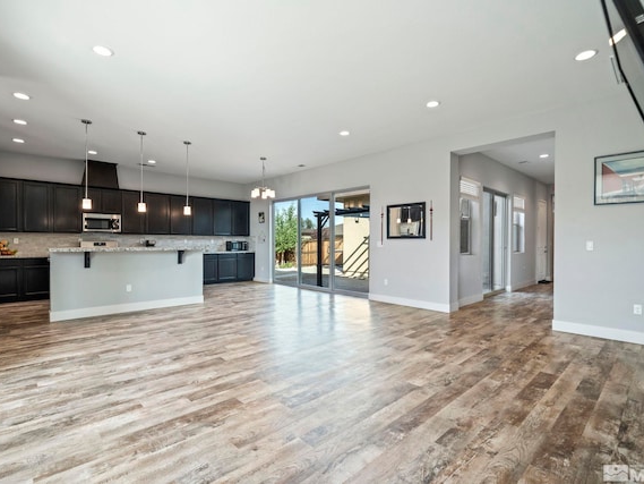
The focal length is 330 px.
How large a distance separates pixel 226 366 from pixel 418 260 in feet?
13.1

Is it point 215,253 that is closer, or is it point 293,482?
point 293,482

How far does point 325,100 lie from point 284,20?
1.53m

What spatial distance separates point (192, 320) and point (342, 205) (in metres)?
4.20

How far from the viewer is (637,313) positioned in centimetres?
397

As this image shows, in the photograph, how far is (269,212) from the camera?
9333 mm

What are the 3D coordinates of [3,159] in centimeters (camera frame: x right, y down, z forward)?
(-633, -165, 631)

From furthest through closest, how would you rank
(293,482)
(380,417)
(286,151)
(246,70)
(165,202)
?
(165,202) > (286,151) > (246,70) > (380,417) > (293,482)

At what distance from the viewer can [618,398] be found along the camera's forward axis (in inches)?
102

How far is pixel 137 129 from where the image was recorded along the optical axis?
5.11 meters

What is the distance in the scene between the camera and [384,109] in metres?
4.42

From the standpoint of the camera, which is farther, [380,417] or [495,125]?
[495,125]

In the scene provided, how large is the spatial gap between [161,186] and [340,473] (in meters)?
8.34

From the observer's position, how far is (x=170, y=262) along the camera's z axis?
5838 mm

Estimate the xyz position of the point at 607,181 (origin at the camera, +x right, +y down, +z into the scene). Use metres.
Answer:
(3.48, -0.73, 4.15)

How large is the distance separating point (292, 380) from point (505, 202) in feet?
23.5

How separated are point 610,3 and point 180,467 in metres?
2.89

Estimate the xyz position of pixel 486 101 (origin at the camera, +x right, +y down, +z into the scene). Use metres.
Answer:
(2.04, -1.76, 4.19)

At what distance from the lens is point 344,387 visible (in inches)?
106

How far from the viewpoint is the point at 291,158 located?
6.97m

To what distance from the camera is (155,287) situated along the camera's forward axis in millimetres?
5668

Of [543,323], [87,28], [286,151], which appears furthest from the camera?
[286,151]

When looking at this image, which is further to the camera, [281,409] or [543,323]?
[543,323]
